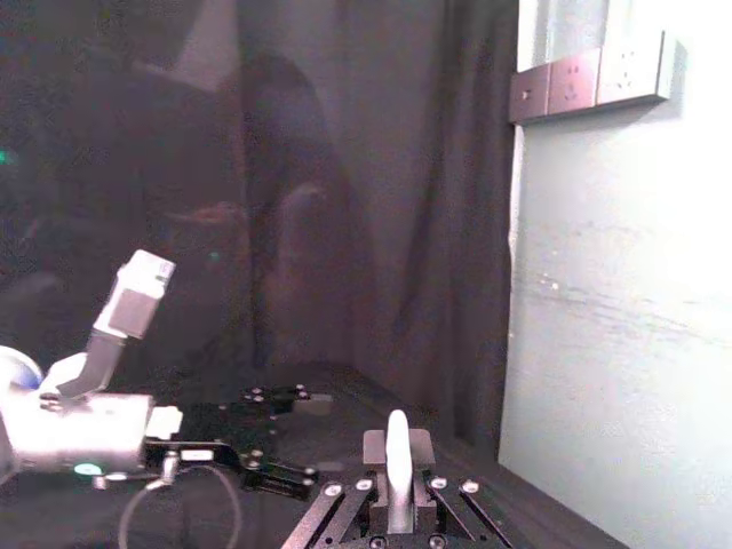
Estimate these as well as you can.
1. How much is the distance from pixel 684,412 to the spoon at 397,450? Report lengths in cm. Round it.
66cm
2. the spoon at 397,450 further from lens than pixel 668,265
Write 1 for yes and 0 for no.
0
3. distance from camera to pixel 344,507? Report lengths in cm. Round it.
15cm
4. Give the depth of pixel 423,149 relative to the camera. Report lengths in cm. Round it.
82cm
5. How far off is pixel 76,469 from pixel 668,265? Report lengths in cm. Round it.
74cm
